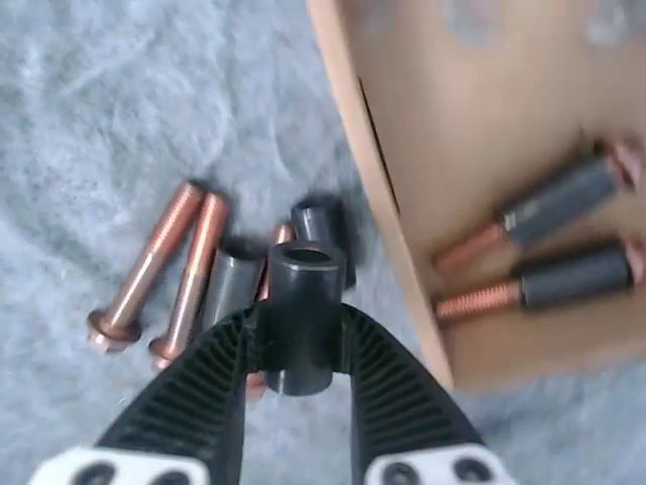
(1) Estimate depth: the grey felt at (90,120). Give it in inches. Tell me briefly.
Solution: From the lens, the grey felt at (90,120) is about 6.2 in away.
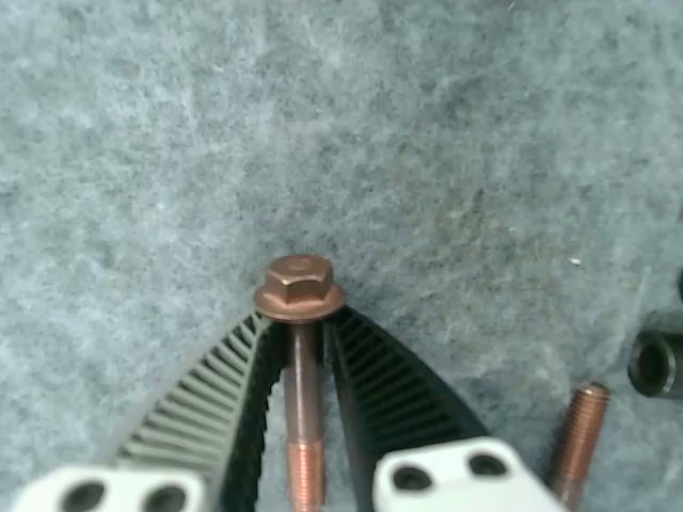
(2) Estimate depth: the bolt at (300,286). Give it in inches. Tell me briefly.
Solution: From the lens, the bolt at (300,286) is about 4.2 in away.
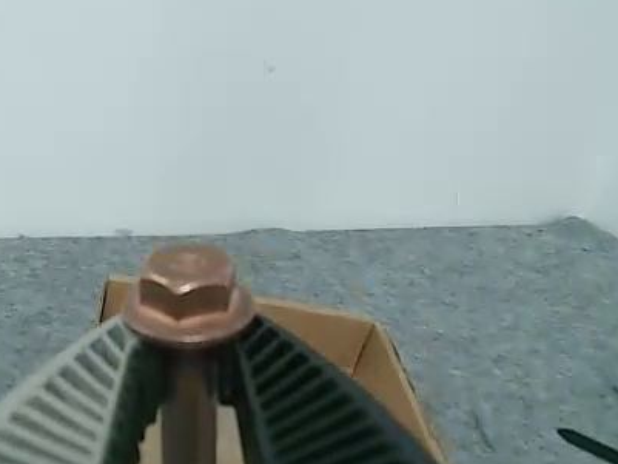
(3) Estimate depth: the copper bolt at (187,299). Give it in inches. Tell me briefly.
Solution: From the lens, the copper bolt at (187,299) is about 4.4 in away.
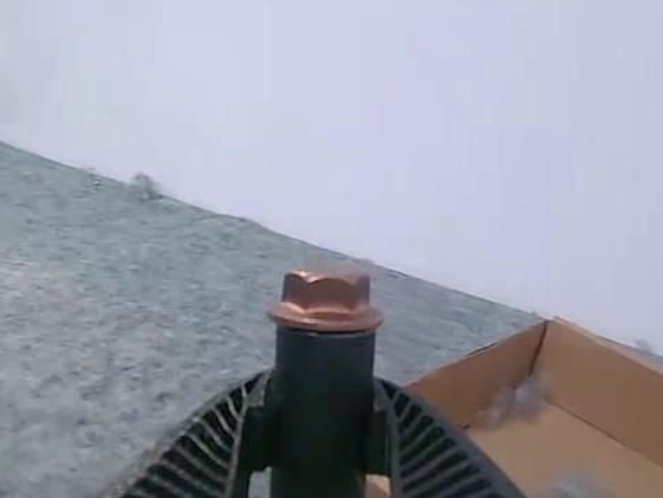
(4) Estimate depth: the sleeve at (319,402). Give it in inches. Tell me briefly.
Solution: From the lens, the sleeve at (319,402) is about 4.5 in away.
